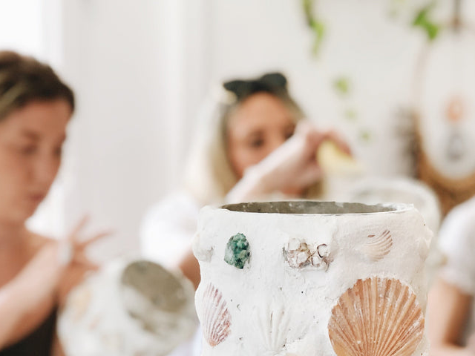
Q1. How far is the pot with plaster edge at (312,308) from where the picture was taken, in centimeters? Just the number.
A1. 82.7

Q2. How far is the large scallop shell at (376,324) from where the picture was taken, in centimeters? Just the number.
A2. 83.7

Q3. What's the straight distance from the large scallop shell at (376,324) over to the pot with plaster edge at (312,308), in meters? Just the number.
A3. 0.047

